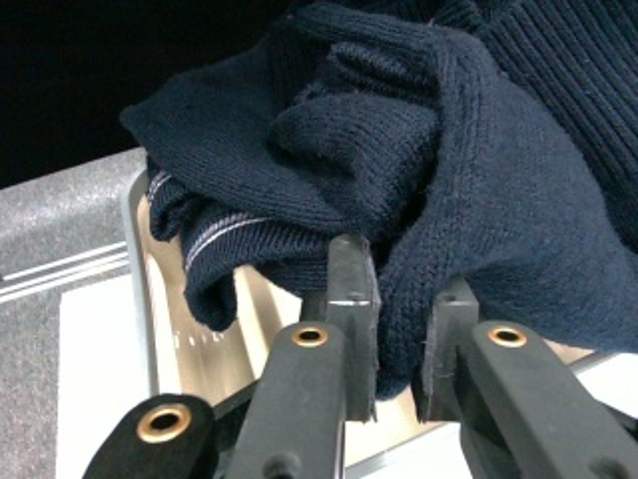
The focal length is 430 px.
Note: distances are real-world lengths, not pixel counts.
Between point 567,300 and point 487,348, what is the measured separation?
0.177ft

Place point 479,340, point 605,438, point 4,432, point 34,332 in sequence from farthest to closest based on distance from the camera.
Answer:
1. point 34,332
2. point 4,432
3. point 479,340
4. point 605,438

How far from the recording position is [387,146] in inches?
3.69

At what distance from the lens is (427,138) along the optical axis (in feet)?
0.306

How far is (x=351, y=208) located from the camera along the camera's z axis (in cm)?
10.2

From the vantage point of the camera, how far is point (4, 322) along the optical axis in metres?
1.083

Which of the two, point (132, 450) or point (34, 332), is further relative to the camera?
point (34, 332)

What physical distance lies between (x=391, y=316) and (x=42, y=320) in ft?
3.978

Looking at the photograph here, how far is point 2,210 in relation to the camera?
1318 millimetres

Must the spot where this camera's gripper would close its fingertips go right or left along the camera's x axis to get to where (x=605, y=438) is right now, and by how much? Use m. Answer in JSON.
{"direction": "right", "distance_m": 0.017}

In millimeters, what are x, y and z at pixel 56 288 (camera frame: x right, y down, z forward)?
(-662, 124, 1136)

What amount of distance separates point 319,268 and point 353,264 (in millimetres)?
30

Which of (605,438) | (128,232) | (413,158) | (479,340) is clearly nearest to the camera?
(605,438)

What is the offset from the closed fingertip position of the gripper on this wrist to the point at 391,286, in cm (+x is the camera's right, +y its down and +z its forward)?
(-0.2, 0.3, -2.7)

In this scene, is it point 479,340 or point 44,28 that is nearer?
point 479,340

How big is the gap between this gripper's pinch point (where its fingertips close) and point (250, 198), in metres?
0.038

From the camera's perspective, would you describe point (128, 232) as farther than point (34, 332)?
No

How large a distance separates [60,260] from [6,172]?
271mm

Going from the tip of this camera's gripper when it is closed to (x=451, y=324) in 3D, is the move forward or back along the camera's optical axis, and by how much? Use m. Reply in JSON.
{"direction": "back", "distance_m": 0.033}

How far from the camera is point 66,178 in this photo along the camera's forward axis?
1.390 m

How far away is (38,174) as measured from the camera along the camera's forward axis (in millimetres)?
1221

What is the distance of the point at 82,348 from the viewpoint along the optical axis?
0.276m

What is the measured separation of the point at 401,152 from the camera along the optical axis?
93 millimetres

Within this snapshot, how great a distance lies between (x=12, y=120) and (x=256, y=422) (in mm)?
1304

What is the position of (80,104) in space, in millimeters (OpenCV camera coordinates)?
(-588, -334, 1106)

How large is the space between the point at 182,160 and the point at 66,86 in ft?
3.748

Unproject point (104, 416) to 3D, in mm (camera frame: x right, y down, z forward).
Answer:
(-119, 99, 248)
